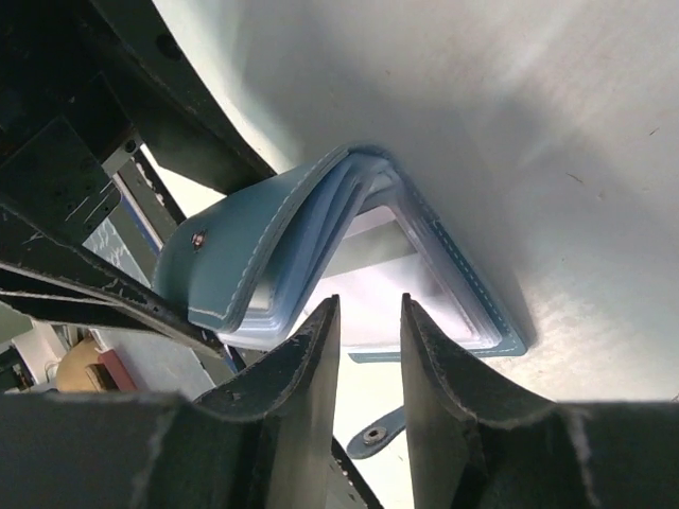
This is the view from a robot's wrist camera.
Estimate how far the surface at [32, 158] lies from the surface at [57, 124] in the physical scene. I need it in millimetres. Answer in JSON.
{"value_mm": 14}
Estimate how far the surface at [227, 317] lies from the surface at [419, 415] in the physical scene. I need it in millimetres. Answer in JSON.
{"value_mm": 52}
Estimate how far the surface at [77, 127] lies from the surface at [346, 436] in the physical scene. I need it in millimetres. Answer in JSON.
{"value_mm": 218}
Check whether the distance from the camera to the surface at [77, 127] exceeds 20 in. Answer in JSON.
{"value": false}
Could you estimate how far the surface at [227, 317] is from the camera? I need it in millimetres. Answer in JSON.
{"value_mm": 115}
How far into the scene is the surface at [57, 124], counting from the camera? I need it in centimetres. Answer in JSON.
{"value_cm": 16.5}
